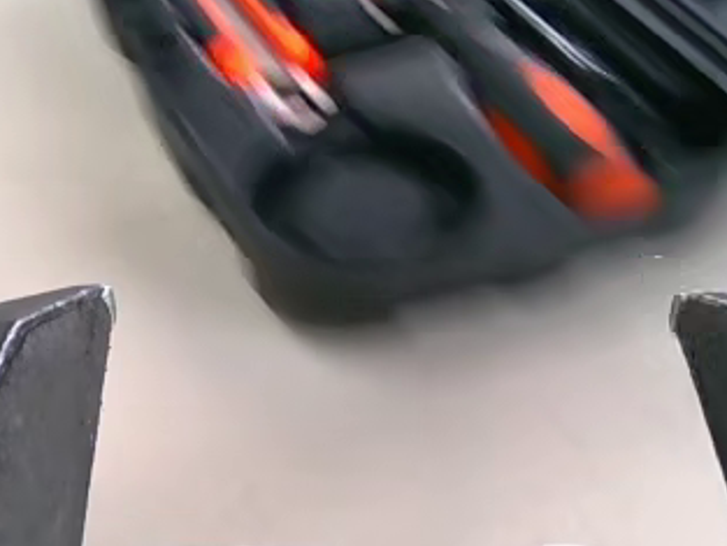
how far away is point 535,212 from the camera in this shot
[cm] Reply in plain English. Approximately 22.0 cm.
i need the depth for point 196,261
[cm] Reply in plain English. Close to 23.1 cm.
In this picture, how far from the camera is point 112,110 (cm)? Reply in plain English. About 27.6 cm from the camera.
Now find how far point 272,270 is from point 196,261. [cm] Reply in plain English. I get 2.9 cm.
